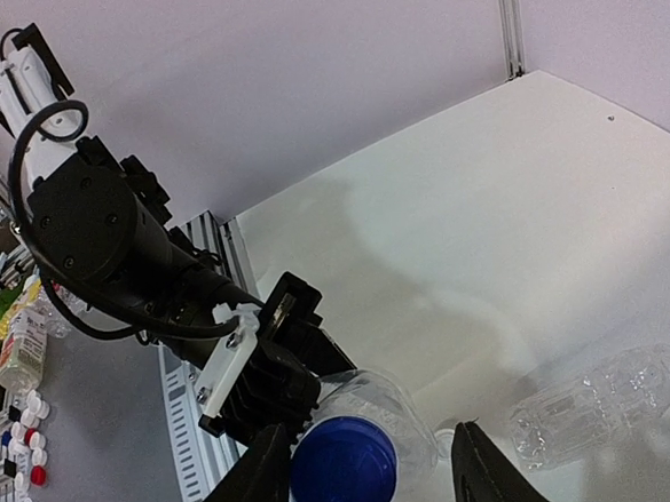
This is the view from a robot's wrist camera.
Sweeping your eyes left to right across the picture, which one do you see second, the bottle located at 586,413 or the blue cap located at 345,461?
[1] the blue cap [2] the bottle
2
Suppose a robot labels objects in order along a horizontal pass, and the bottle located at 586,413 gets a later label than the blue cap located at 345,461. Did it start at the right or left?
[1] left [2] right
1
